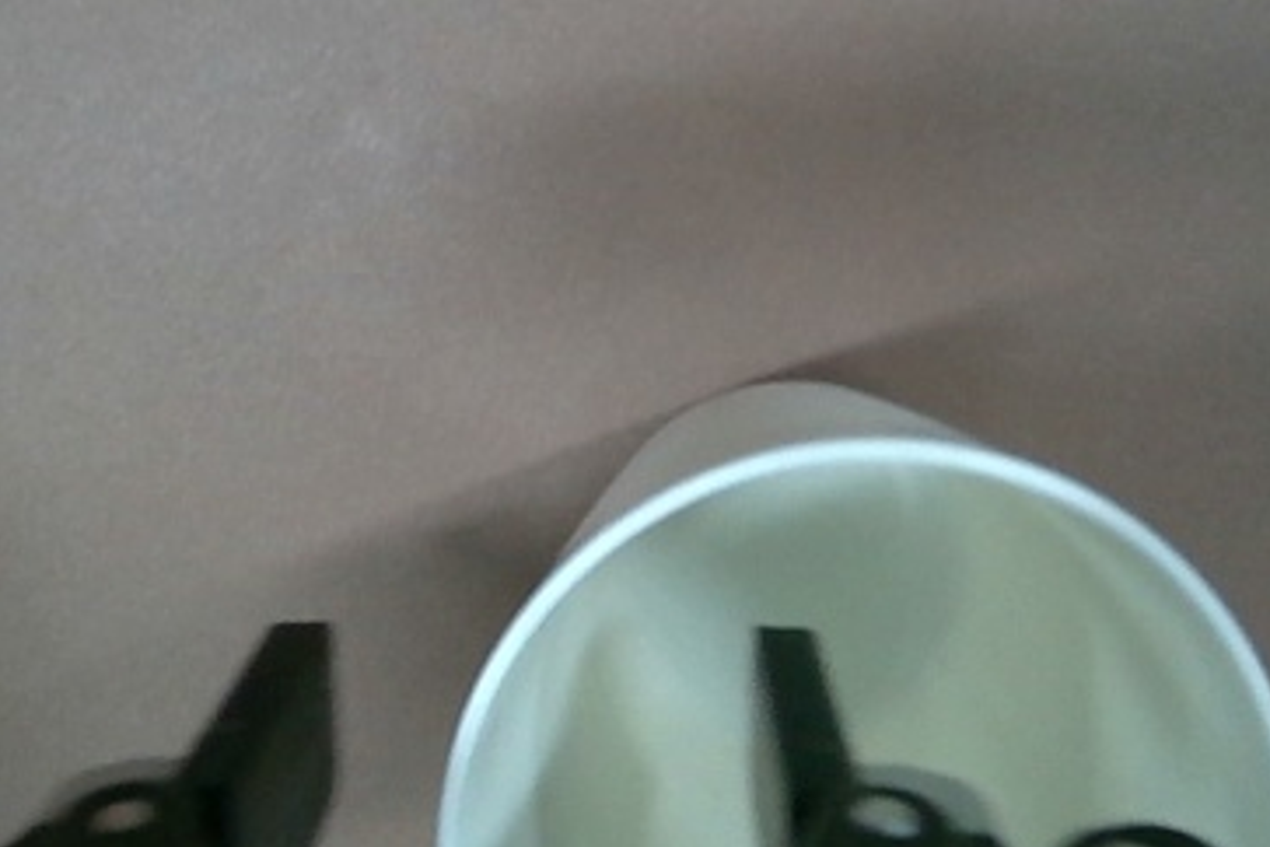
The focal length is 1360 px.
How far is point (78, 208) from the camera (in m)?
0.200
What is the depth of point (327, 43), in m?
0.198
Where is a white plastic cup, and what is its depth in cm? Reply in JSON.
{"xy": [1019, 645], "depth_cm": 18.5}
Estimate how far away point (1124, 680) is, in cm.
16.0
